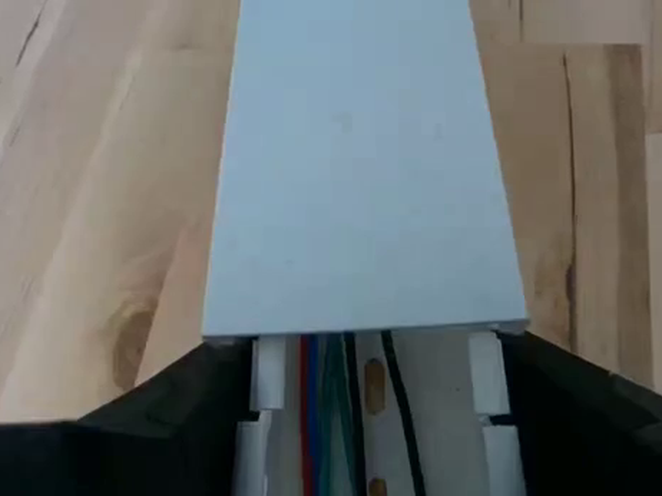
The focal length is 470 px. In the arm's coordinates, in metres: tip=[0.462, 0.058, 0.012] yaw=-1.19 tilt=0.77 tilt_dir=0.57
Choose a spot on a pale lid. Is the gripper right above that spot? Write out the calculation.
Pale lid: at (358, 169)
Spot straight below the gripper: (376, 340)
Error right in the picture ≈ 0.001 m
Error up in the picture ≈ 0.027 m
Picture right, in the arm's axes = (cos(yaw), sin(yaw)) = (cos(-1.19), sin(-1.19)) = (0.372, -0.928)
Picture up, in the arm's axes = (-sin(yaw), cos(yaw)) = (0.928, 0.372)
Move = error right × picture right + error up × picture up = 0.001 × (0.372, -0.928) + 0.027 × (0.928, 0.372) = (0.025, 0.009) m
Target = tip + move = (0.462, 0.058) + (0.025, 0.009) = (0.487, 0.067) m
Length of the move = √(0.025² + 0.009²) = 0.027 m
Lined up (within 0.02 m)? 0.027 ≥ 0.02, so no
